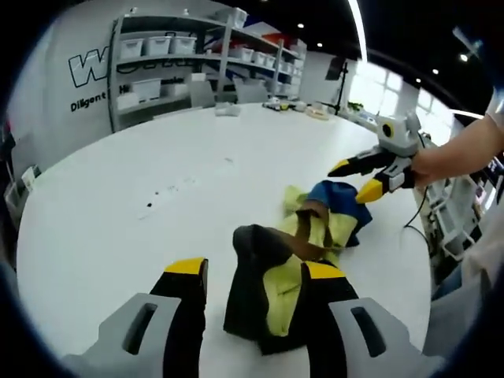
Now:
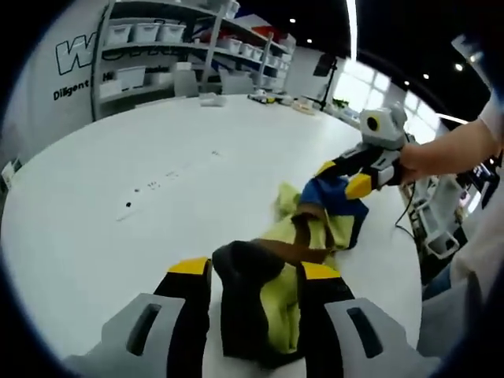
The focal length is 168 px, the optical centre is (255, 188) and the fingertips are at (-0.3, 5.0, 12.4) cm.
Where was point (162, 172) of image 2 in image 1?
[178, 177]
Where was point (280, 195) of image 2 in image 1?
[286, 197]
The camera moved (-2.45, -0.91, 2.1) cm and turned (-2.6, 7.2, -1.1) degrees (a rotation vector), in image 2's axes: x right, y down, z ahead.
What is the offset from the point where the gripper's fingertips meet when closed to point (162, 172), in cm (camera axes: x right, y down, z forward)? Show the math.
In image 1: (178, 177)
Lens distortion: too large to triangulate
Depth ≈ 28.6 cm
Right of the camera ≈ -17.9 cm
Down from the camera ≈ -3.2 cm
Offset = (right, down, depth) − fingertips = (-17.9, -3.2, 28.6) − (-0.3, 5.0, 12.4) = (-17.6, -8.2, 16.2) cm
Between the fingers? no
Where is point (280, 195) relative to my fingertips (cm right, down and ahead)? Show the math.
In image 1: (286, 197)
Lens distortion: small
With the camera's turn undone = (286, 197) rotated by (2.6, -7.2, 1.1) degrees = (264, 190)
Shift in x = 264 − 280 = -16 px
Pixels from centre = 264 − 255 = 9 px
Depth = (focal length × move right − pixels from centre × move ahead) ÷ shift = (168 × (-2.45) − 9 × 2.1) ÷ (-16) = (-411.6 − 18.9) ÷ (-16) = -430.5 ÷ (-16) = 26.9 cm
Right of the camera = (x − centre x) × depth ÷ focal length = (280 − 255) × 26.9 ÷ 168 = 4.0 cm
Down from the camera = (y − centre y) × depth ÷ focal length = (195 − 188) × 26.9 ÷ 168 = 1.1 cm
Offset = (right, down, depth) − fingertips = (4.0, 1.1, 26.9) − (-0.3, 5.0, 12.4) = (4.3, -3.9, 14.5) cm
Between the fingers? no
